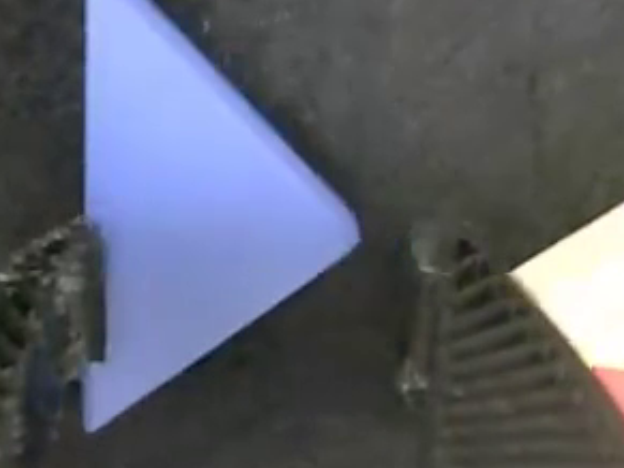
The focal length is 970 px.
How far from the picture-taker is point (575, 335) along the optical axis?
0.469 ft

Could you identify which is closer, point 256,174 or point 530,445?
point 530,445

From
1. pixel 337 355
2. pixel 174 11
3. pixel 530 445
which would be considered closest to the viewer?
pixel 530 445

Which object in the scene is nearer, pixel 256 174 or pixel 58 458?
pixel 256 174

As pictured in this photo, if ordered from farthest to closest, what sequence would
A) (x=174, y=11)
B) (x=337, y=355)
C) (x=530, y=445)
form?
(x=337, y=355), (x=174, y=11), (x=530, y=445)

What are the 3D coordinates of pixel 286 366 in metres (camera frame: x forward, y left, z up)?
(0.145, 0.004, -0.019)

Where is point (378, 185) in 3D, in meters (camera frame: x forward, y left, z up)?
(0.132, -0.009, 0.006)

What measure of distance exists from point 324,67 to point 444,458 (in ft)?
0.167

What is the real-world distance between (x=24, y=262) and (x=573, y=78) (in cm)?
7.2

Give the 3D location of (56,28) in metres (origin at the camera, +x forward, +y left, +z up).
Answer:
(0.116, 0.031, 0.025)

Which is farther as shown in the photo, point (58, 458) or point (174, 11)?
point (58, 458)

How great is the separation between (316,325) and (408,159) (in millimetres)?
28

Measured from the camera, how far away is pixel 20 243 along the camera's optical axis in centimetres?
13.1

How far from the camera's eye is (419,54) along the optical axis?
0.402 ft

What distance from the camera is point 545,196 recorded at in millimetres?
135

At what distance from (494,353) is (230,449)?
0.059m

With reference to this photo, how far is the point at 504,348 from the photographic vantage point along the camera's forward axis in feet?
0.353

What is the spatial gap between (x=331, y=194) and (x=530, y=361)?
3.3 cm

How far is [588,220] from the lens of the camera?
5.41 inches

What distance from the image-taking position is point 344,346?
0.145m

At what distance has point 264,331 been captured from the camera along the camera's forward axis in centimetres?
14.2

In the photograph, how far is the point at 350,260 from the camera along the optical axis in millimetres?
137

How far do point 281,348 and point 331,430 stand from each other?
0.055 ft
